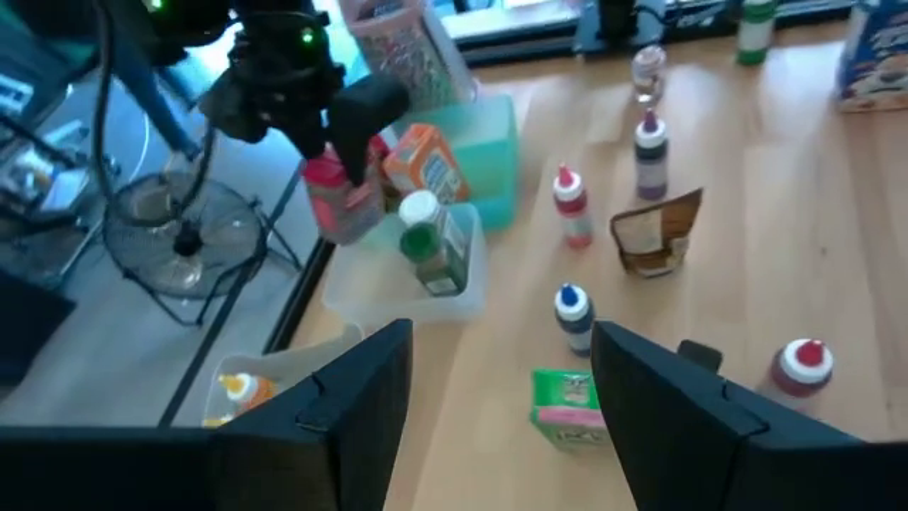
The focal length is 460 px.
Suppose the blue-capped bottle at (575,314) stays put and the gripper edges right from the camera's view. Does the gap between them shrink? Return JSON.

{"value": "yes"}

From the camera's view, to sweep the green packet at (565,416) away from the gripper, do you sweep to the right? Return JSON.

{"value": "yes"}

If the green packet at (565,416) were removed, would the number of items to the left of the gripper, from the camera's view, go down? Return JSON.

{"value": "no"}

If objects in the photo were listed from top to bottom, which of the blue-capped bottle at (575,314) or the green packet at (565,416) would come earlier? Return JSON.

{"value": "the blue-capped bottle"}

